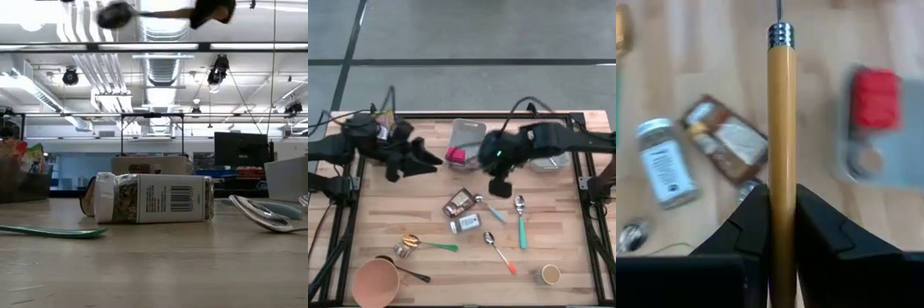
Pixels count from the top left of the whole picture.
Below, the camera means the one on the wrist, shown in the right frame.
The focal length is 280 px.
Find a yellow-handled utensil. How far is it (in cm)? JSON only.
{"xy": [781, 128], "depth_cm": 8.7}
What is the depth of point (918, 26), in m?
0.413
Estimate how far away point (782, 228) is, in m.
0.084
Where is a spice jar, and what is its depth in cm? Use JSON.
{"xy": [666, 162], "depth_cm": 32.6}
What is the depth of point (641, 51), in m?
0.396
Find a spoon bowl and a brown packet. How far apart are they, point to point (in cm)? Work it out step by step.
Spoon bowl: at (632, 235), depth ~ 33.6 cm
Brown packet: at (727, 139), depth ~ 36.4 cm
Difference across the image ~ 16.2 cm
Depth difference = 36.4 - 33.6 = 2.8 cm
Distance = sqrt(difference across the image**2 + depth difference**2) = sqrt(16.2**2 + 2.8**2) = 16.4 cm
